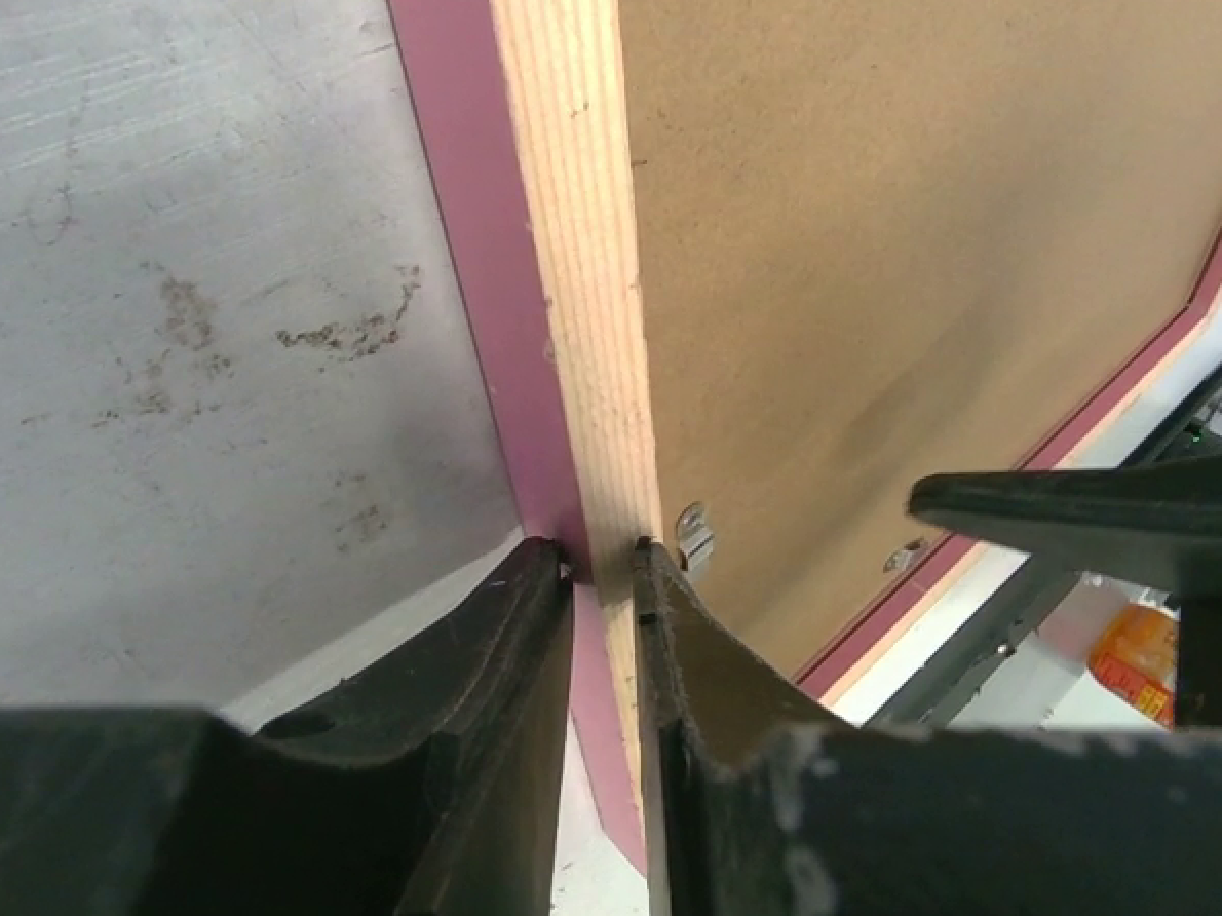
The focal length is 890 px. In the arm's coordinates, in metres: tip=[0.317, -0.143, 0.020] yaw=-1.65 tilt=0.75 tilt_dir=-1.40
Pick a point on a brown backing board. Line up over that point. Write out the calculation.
Brown backing board: pixel (941, 128)
Going straight down, the gripper lands at: (595, 557)
Offset right in the image ≈ 0.095 m
Offset up in the image ≈ 0.047 m
Image right, in the arm's axes = (cos(yaw), sin(yaw)) = (cos(-1.65), sin(-1.65)) = (-0.079, -0.997)
Image up, in the arm's axes = (-sin(yaw), cos(yaw)) = (0.997, -0.079)
Move = offset right × image right + offset up × image up = 0.095 × (-0.079, -0.997) + 0.047 × (0.997, -0.079) = (0.039, -0.098) m
New position = tip + move = (0.317, -0.143) + (0.039, -0.098) = (0.356, -0.241) m
Length of the move = √(0.039² + (-0.098)²) = 0.105 m
Lined up already (within 0.02 m)? 0.105 ≥ 0.02, so no
